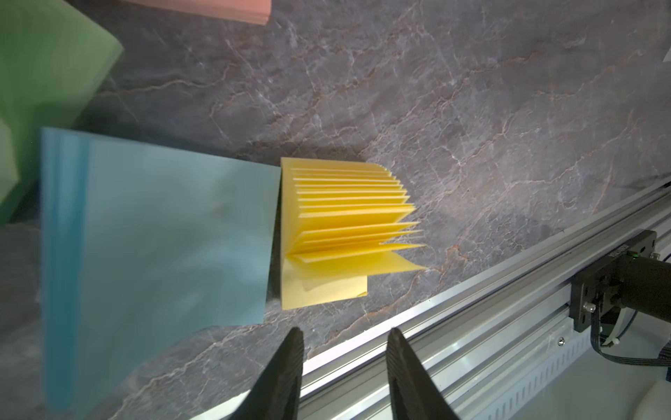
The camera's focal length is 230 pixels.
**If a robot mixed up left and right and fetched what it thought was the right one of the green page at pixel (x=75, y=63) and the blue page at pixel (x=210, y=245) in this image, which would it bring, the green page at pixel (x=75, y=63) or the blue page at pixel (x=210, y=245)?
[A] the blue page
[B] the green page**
B

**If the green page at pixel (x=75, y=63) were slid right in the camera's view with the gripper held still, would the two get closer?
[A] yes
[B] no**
A

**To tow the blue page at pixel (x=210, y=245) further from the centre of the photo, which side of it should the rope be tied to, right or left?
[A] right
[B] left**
B

